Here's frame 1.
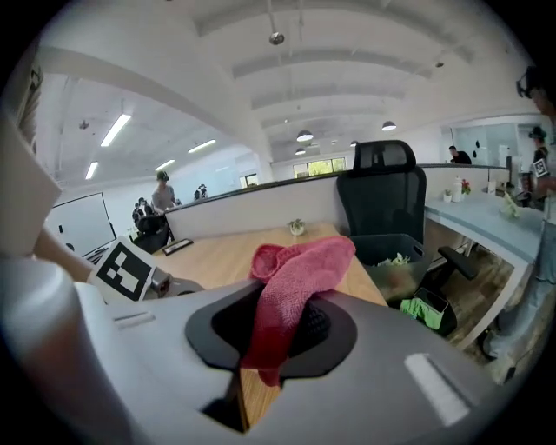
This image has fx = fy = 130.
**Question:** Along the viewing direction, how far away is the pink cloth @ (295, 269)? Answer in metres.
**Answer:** 0.087 m

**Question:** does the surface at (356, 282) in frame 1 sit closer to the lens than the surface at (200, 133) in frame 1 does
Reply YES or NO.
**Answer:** YES

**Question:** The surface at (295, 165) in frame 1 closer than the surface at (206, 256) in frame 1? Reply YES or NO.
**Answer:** NO

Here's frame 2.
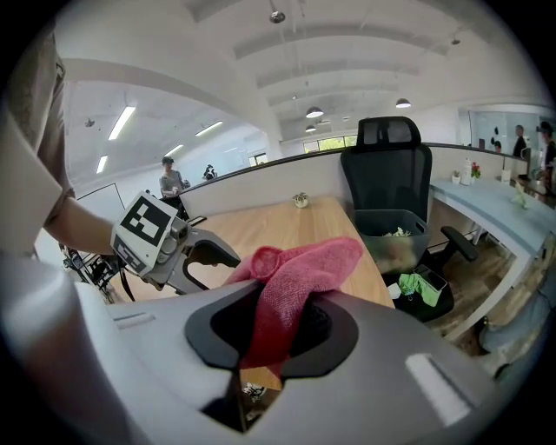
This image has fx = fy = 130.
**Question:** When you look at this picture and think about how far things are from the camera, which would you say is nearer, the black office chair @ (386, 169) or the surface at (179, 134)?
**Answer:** The black office chair @ (386, 169)

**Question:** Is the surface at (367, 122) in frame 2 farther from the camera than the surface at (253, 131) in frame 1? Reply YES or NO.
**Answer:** NO

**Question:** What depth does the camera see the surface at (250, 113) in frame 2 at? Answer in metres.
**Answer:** 2.784 m

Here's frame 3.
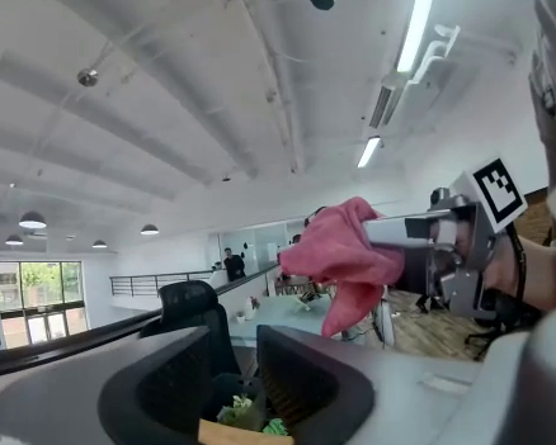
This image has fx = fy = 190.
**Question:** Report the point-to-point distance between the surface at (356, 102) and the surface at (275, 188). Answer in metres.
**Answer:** 3.142 m

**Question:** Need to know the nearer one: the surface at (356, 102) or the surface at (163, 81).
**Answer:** The surface at (163, 81)

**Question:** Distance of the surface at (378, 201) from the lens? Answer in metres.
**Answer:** 5.344 m

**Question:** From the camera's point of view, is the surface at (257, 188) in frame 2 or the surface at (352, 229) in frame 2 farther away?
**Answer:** The surface at (257, 188) in frame 2

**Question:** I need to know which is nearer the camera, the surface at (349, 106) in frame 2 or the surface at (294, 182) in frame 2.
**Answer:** The surface at (294, 182) in frame 2

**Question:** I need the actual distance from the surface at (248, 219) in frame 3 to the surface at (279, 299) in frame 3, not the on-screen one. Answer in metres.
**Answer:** 3.743 m

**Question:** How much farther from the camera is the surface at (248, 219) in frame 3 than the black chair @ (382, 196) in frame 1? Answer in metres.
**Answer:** 4.908 m

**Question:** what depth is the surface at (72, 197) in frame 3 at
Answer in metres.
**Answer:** 3.215 m

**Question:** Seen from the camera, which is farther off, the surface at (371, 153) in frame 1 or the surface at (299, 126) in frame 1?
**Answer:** The surface at (299, 126) in frame 1

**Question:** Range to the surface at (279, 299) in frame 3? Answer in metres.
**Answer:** 1.982 m

